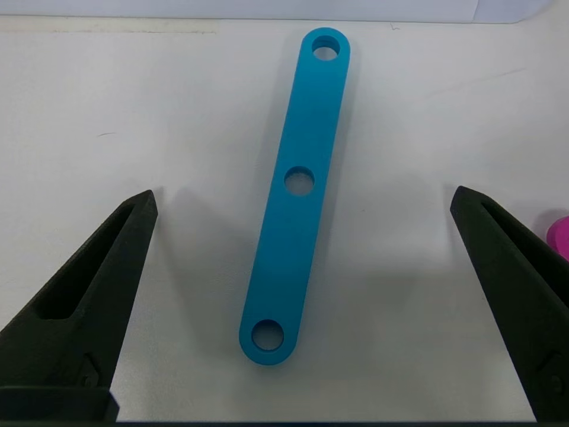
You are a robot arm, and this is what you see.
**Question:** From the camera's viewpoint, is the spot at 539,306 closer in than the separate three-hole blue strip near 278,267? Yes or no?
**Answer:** Yes.

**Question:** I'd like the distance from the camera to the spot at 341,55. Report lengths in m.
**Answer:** The camera is 0.15 m from the spot at 341,55.

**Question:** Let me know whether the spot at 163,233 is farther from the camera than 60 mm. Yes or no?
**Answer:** Yes.

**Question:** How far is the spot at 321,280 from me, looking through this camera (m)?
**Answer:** About 0.13 m from the camera.

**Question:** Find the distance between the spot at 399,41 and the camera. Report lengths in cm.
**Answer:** The depth is 16 cm.

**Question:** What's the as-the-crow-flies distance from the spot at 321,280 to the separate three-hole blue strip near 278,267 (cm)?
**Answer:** It comes to 2 cm.

